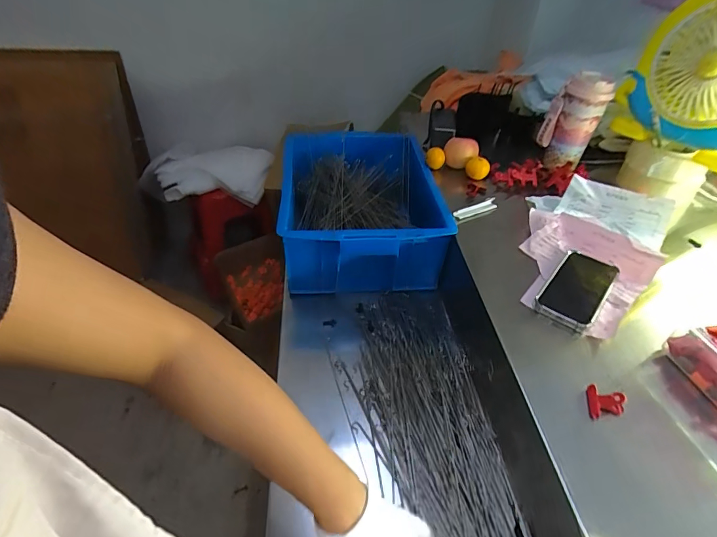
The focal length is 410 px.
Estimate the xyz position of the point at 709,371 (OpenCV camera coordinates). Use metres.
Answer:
(0.405, 0.119, 0.479)

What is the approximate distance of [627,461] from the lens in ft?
1.802

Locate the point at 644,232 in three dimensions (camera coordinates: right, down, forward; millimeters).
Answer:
(506, -63, 734)

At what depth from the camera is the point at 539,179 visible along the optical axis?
2.834 ft

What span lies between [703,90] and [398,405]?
77.3 cm

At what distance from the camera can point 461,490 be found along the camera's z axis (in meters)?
0.522

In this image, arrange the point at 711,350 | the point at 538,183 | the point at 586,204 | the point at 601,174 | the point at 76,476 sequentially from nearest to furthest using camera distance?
the point at 76,476, the point at 711,350, the point at 586,204, the point at 538,183, the point at 601,174

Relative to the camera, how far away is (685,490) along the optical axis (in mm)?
511

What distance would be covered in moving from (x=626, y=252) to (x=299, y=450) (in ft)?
1.895

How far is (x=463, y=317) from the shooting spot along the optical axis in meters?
0.800

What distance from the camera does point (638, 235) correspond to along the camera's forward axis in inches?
29.08

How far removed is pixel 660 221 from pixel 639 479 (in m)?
0.427

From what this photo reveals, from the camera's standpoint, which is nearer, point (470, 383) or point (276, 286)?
point (470, 383)

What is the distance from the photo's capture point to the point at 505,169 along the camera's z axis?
88.4 centimetres

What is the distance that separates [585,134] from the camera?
2.835 ft

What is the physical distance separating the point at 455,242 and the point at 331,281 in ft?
0.766

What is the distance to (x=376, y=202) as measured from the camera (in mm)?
849

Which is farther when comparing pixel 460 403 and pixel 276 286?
pixel 276 286

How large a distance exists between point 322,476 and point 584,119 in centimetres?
85.1

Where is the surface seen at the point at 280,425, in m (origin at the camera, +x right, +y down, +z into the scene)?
(-0.064, 0.130, 0.343)

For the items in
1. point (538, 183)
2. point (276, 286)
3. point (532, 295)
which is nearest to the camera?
point (532, 295)

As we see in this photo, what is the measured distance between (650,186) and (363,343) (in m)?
0.669

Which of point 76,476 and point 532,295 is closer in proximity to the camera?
point 76,476
